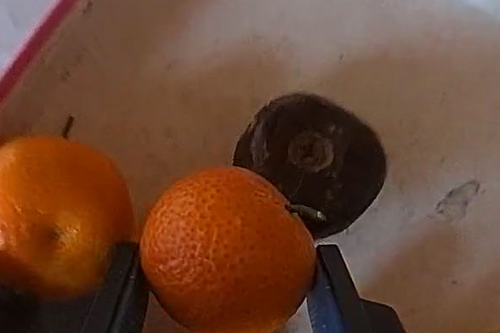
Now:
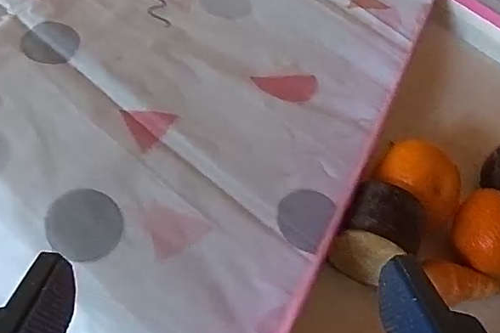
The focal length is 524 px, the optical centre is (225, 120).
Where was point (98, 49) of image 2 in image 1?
out of view
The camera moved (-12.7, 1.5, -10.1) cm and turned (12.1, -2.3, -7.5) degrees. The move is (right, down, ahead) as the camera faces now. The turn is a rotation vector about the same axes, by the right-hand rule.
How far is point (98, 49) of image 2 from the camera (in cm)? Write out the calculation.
Same point in image 1: out of view, so can't triangulate
Depth ≈ 25.4 cm
